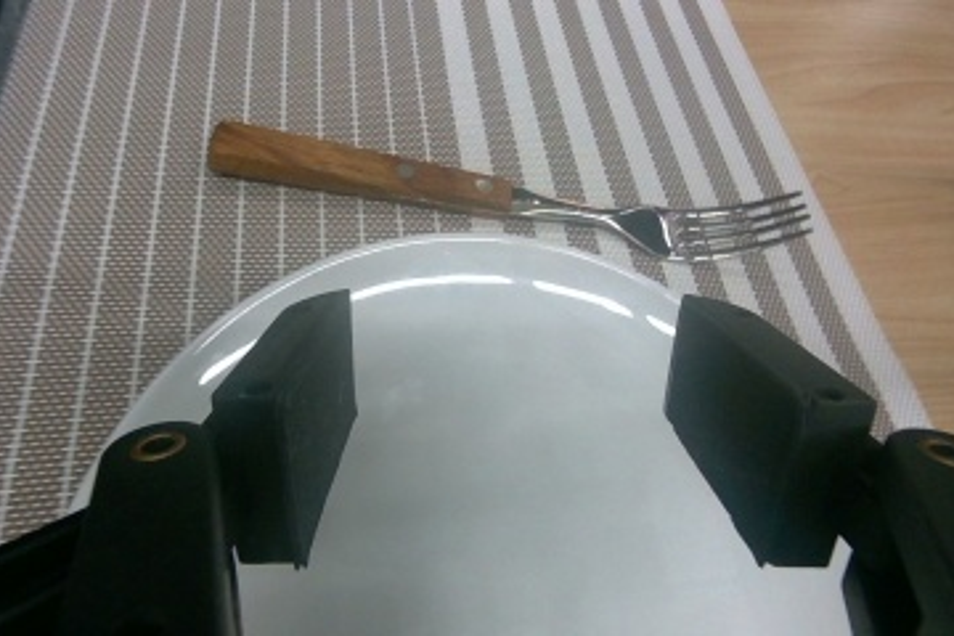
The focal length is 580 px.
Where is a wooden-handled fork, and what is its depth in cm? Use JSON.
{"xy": [430, 186], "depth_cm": 19.0}
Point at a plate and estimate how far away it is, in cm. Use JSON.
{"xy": [496, 518], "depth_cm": 15.5}
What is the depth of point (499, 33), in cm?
24.8
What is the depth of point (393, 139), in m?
0.211
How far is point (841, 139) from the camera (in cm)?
25.7
